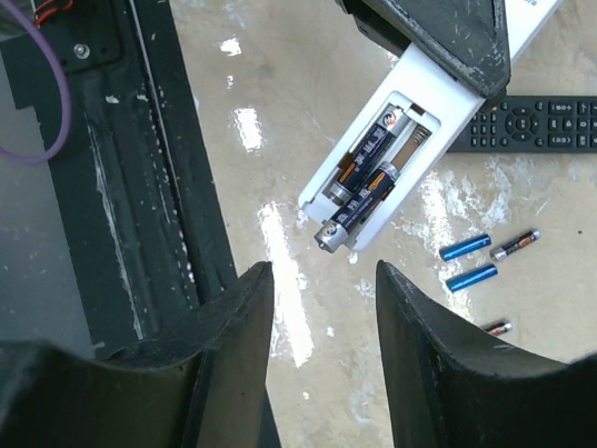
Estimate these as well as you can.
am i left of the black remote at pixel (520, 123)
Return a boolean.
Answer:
True
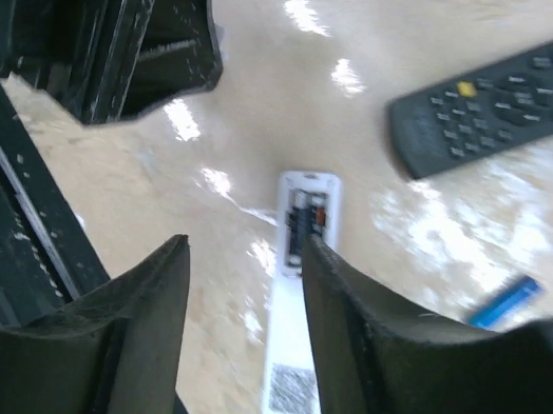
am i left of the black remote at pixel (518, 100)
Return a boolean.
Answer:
True
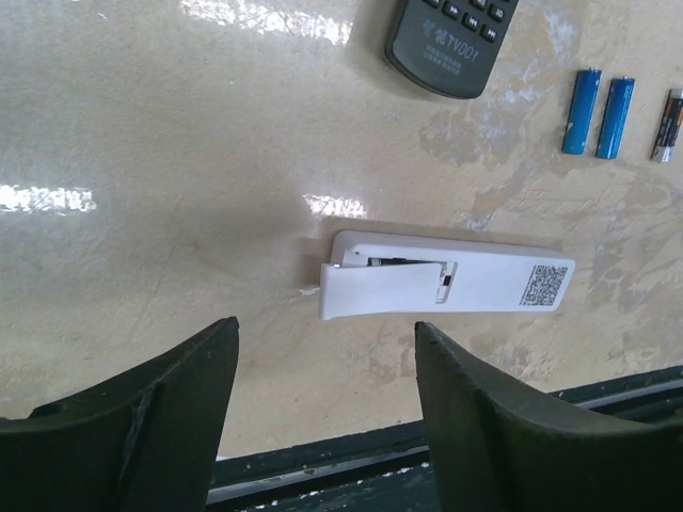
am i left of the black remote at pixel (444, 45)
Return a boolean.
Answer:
True
